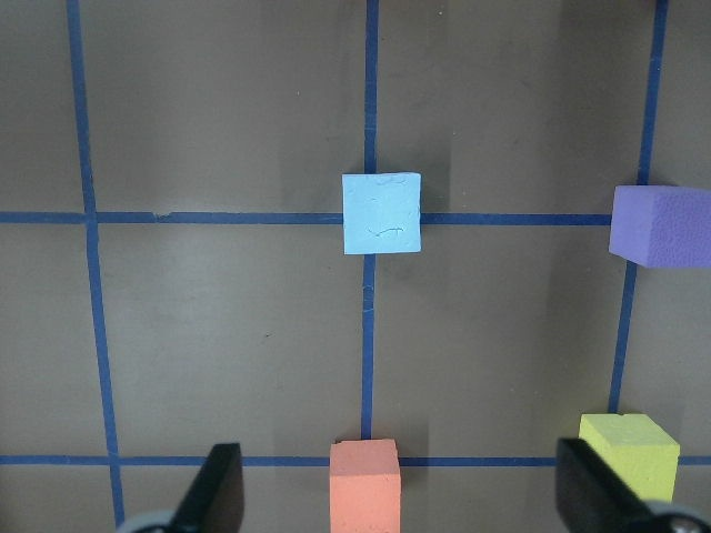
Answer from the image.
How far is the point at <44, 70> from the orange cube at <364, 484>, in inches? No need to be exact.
Approx. 17 in.
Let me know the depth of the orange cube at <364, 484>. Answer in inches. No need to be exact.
Approx. 17 in.
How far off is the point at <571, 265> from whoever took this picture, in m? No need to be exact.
Approx. 0.46 m.
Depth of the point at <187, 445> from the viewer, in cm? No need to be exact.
Approx. 50 cm.
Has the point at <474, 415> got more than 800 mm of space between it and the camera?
No.
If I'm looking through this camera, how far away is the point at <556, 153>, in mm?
Approx. 443 mm.
